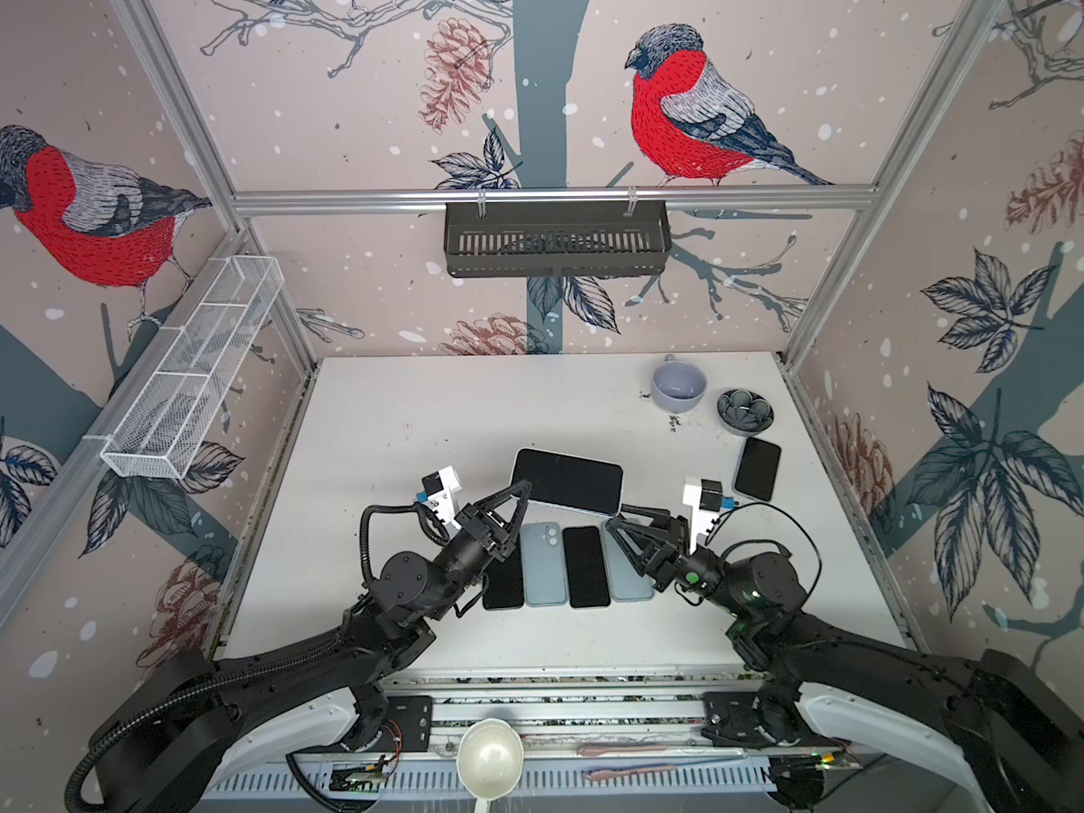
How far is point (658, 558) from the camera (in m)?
0.634
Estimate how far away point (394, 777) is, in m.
0.706
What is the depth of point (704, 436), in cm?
110.3
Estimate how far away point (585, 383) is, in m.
1.206
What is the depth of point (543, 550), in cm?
92.2
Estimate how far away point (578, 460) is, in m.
0.699
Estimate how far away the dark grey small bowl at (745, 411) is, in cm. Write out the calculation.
Edge pixels: (716, 411), (774, 411)
Physical size ≈ 11.7 cm
Size in pixels = 774 - 716 = 58 px
Focal length ≈ 510 px
Depth = focal length * physical size / size in pixels = 510 * 11.7 / 58 = 102.9 cm
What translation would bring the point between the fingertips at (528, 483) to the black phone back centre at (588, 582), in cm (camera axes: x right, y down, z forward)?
10.6, 20.4, 19.6
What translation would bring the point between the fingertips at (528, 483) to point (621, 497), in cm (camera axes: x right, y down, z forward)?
12.3, 1.5, -2.0
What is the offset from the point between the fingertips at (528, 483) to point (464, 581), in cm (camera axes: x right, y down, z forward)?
-8.0, 11.4, -5.5
